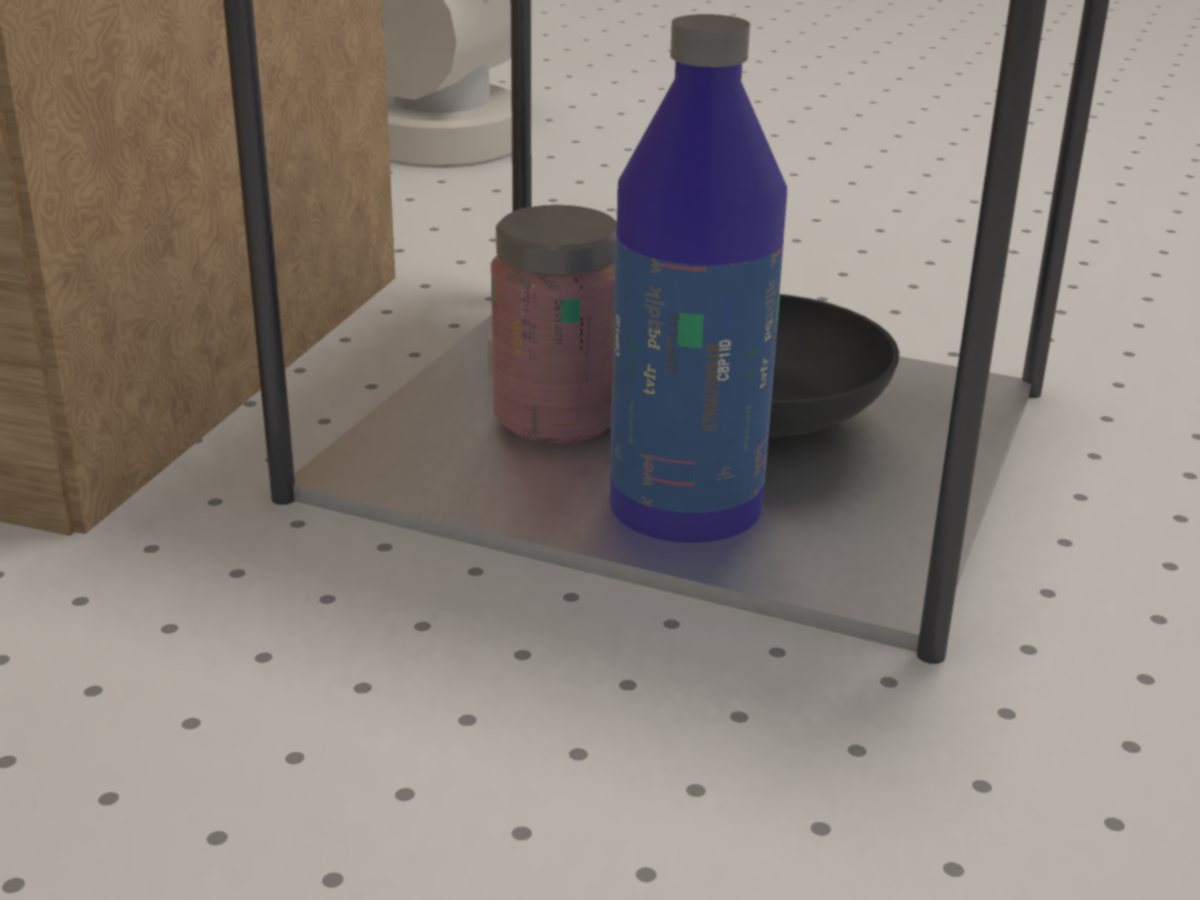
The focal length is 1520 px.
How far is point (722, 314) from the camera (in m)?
0.597
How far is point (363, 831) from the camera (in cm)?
49.9
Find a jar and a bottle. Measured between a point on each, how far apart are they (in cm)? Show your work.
Jar: at (553, 322), depth ~ 68.7 cm
Bottle: at (696, 299), depth ~ 59.3 cm
Difference in the image plane ~ 5.9 cm
Depth difference = 68.7 - 59.3 = 9.4 cm
Total distance = sqrt(difference in the image plane**2 + depth difference**2) = sqrt(5.9**2 + 9.4**2) = 11.1 cm
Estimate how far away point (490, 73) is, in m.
1.361
